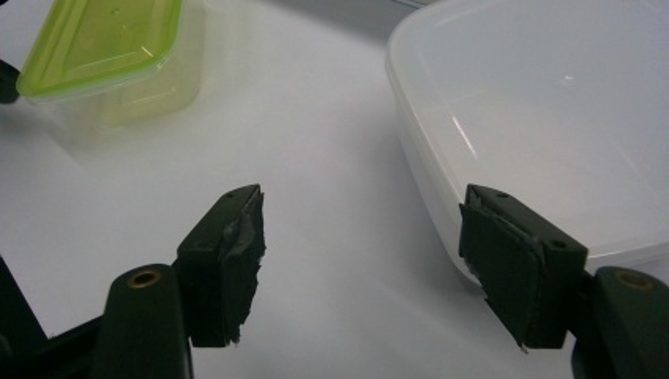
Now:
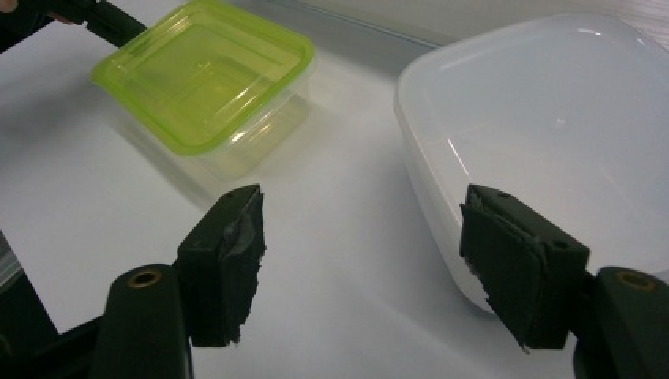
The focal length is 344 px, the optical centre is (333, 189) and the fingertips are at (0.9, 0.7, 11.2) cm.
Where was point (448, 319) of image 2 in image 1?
[441, 295]
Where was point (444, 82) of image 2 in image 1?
[439, 42]
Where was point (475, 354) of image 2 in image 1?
[468, 331]
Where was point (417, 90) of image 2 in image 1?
[411, 51]
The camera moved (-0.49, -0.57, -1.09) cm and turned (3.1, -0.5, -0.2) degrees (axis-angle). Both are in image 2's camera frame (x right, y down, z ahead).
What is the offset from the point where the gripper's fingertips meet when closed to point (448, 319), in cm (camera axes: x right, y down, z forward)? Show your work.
Match in image 1: (441, 295)
Lens distortion: small
Corrected for the turn = (441, 295) rotated by (-3.1, 0.5, 0.2) degrees = (446, 316)
Shift in y = 316 − 319 = -3 px, too small to triangulate
Estimated depth ≈ 16.9 cm
Right of the camera = (x − centre x) × depth / focal length = (448 − 333) × 16.9 / 344 = 5.6 cm
Down from the camera = (y − centre y) × depth / focal length = (319 − 189) × 16.9 / 344 = 6.4 cm
Offset = (right, down, depth) − fingertips = (5.6, 6.4, 16.9) − (0.9, 0.7, 11.2) = (4.7, 5.7, 5.7) cm
Would closing now pinch that exact spot? no
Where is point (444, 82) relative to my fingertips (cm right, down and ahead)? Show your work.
Match in image 1: (439, 42)
Lens distortion: small, but the shift is too small to rely on once the turn is undone
Estimated depth ≈ 16.8 cm
Right of the camera = (x − centre x) × depth / focal length = (444 − 333) × 16.8 / 344 = 5.4 cm
Down from the camera = (y − centre y) × depth / focal length = (82 − 189) × 16.8 / 344 = -5.2 cm
Offset = (right, down, depth) − fingertips = (5.4, -5.2, 16.8) − (0.9, 0.7, 11.2) = (4.5, -5.9, 5.6) cm
Would closing now pinch that exact spot? no
